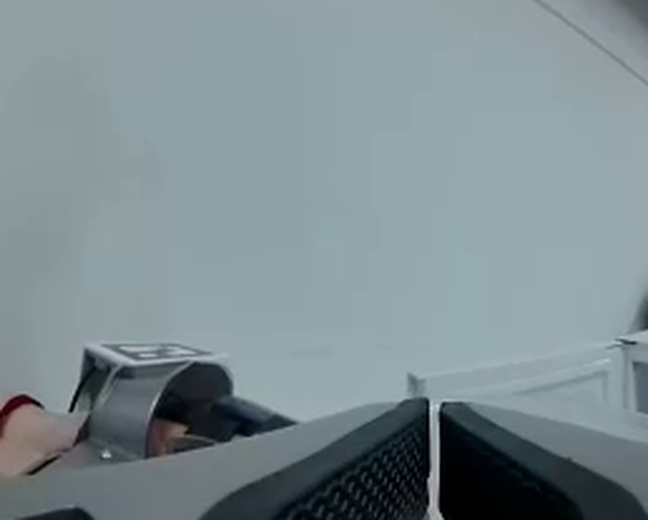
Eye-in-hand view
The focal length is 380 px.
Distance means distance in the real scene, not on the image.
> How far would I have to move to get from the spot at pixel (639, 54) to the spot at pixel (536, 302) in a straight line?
66.8 in
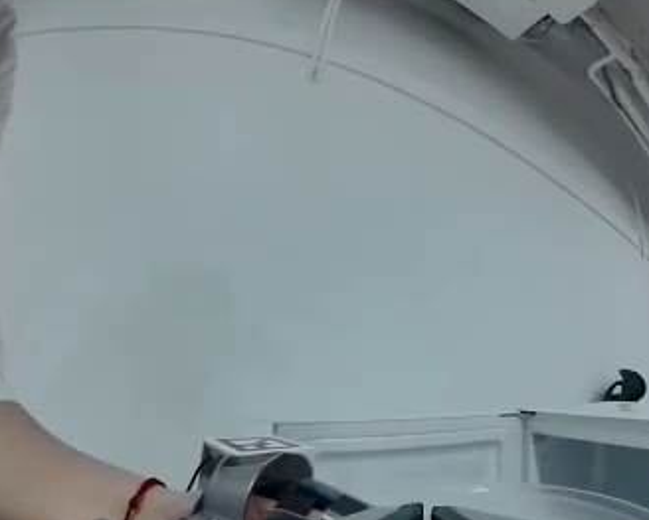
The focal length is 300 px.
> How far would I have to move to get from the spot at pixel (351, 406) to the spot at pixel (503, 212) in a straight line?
38.8 in
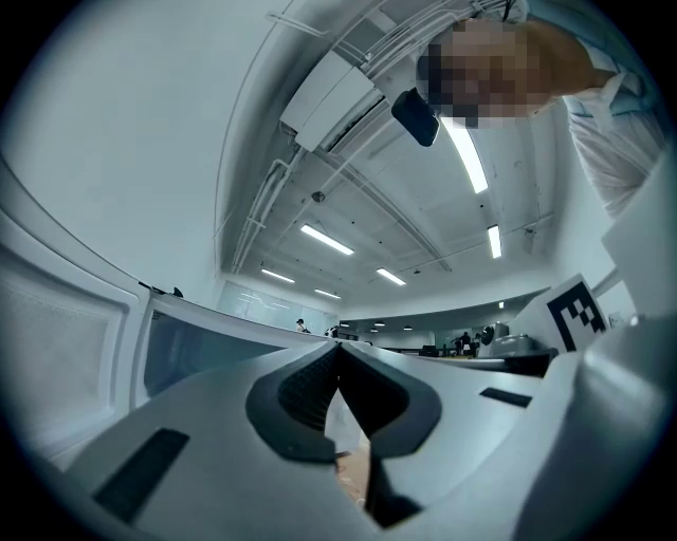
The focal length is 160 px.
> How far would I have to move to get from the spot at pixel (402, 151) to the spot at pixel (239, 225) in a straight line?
149.3 in
